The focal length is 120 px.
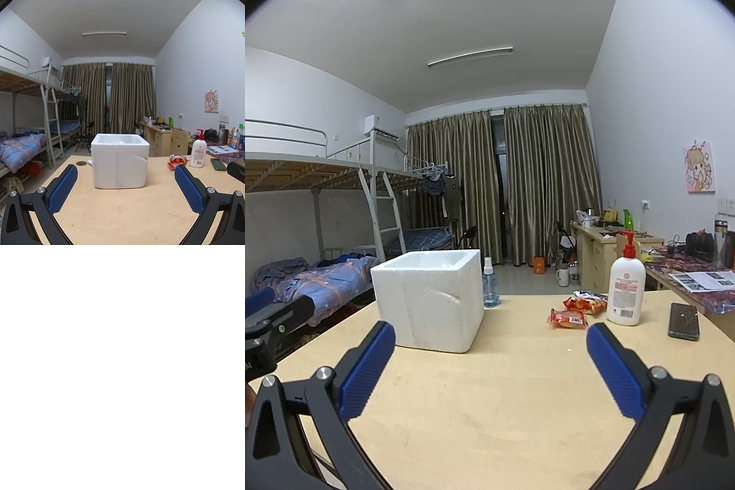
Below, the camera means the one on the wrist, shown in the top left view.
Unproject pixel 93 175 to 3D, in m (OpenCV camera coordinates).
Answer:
(-0.092, 0.168, 0.334)

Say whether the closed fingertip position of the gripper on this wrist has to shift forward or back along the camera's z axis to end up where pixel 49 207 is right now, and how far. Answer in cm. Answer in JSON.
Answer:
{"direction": "back", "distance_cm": 7.7}

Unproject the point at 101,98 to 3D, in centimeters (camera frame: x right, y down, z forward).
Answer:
(-69.1, -80.7, 373.3)

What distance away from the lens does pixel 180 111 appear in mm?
2151

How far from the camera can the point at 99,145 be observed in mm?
326

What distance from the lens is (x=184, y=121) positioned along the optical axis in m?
2.01

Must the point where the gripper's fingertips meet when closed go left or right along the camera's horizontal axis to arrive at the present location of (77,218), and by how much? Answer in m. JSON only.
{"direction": "left", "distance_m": 0.118}

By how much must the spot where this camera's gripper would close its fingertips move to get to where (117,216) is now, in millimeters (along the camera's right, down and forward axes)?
(-19, 189, 95)

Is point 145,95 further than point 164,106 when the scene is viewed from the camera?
Yes

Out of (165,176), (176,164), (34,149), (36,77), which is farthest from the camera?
(36,77)

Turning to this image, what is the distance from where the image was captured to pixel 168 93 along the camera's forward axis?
276.0 cm

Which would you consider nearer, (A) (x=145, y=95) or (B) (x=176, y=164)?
(B) (x=176, y=164)

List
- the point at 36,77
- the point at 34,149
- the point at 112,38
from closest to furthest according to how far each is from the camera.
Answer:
the point at 34,149 → the point at 36,77 → the point at 112,38

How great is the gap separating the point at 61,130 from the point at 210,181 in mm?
3212

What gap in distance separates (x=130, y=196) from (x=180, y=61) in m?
2.61

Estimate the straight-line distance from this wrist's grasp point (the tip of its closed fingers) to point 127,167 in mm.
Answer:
232

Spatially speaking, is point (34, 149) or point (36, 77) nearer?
point (34, 149)

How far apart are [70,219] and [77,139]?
139.44 inches

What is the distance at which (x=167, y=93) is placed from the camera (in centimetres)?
284.1

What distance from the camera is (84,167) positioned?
50.0 centimetres

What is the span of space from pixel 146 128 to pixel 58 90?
7.357 feet

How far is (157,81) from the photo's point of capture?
140.73 inches

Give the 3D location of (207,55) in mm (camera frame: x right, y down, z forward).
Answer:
(1247, -1052, 1177)

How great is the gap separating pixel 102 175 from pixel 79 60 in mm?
4370

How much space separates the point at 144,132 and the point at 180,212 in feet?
9.37

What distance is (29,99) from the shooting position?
6.948 ft

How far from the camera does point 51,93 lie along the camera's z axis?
1980mm
